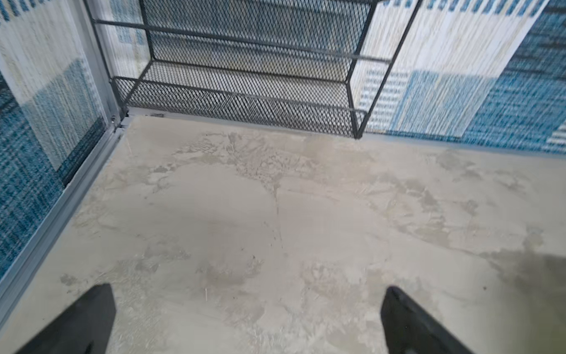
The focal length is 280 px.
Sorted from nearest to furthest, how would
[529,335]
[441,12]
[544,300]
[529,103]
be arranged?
[529,335]
[544,300]
[441,12]
[529,103]

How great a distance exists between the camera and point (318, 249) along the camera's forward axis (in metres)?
0.346

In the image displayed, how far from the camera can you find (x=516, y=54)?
0.447 m

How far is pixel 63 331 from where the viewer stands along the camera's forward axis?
0.231ft

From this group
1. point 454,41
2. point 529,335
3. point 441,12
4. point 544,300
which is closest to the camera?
point 529,335

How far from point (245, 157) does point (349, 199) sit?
0.525ft

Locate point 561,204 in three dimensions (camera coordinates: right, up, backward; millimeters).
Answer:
(378, -31, -447)

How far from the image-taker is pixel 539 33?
0.426 metres

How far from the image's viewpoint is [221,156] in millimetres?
418

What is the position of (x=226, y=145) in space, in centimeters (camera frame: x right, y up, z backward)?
(-9.3, 4.9, -43.5)

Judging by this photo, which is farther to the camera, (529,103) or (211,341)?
(529,103)

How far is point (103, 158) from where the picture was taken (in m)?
0.390

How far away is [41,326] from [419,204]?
0.450 m

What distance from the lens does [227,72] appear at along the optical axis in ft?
1.399

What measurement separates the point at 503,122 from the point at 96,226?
65.1 centimetres

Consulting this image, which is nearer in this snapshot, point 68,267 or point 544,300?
point 68,267

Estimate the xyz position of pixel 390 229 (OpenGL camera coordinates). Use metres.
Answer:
(0.130, -0.059, -0.378)

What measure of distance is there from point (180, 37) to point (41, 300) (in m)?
0.355

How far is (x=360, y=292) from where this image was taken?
0.323m

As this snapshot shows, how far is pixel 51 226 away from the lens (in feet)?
1.050

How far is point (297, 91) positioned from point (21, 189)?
39.0 centimetres

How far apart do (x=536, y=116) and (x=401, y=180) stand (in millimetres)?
281

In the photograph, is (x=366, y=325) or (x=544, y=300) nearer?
(x=366, y=325)
